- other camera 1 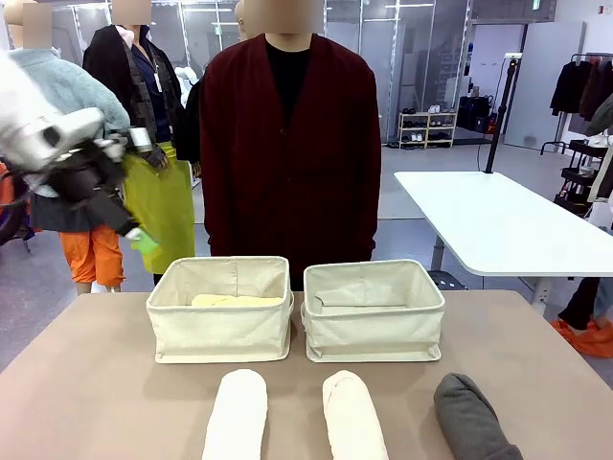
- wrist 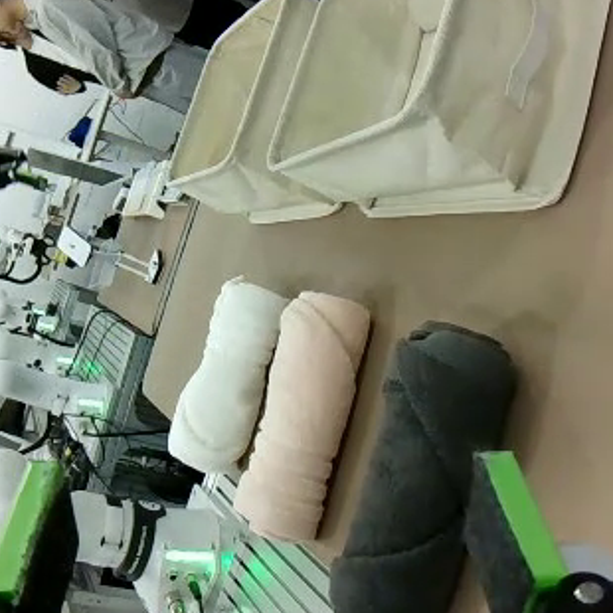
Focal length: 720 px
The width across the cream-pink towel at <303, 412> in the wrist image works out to 7.0 cm.
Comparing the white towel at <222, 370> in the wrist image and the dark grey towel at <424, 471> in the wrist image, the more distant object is the white towel.
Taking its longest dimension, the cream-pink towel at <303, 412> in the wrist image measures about 21.2 cm.
